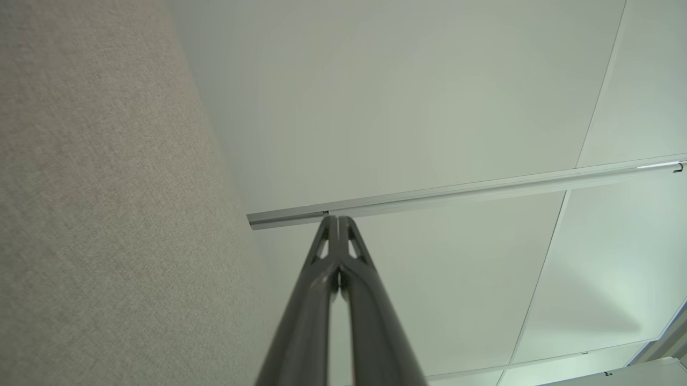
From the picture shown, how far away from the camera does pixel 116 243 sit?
17.5cm

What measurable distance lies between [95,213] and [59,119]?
0.197 ft

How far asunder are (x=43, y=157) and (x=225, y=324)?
24.2 cm

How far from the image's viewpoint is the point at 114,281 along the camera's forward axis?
16.9 centimetres

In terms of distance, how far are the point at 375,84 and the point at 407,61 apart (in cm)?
7.4

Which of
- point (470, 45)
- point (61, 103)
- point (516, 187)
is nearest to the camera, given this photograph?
point (61, 103)

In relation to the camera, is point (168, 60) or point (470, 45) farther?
point (470, 45)

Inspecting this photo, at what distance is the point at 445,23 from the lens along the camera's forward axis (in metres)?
0.485

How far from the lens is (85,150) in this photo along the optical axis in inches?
6.43

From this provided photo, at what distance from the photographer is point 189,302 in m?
0.242

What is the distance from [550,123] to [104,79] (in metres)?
0.760

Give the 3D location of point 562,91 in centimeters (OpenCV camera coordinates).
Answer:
(47.3, -20.6, 54.5)

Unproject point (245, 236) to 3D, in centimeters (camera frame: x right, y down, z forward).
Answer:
(-14.7, 7.5, 40.5)

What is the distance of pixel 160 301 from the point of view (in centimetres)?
20.7

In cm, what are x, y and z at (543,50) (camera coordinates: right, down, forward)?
(40.3, -27.4, 50.7)

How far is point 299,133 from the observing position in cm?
56.9

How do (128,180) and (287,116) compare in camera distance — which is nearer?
(128,180)

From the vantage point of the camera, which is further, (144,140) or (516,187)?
(516,187)

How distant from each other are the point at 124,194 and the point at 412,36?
51.3 centimetres

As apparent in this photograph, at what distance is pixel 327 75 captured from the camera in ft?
1.689

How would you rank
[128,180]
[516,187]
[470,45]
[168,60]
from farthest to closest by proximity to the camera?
[516,187] → [470,45] → [168,60] → [128,180]

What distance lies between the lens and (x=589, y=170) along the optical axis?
632 mm

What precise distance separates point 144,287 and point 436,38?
573mm
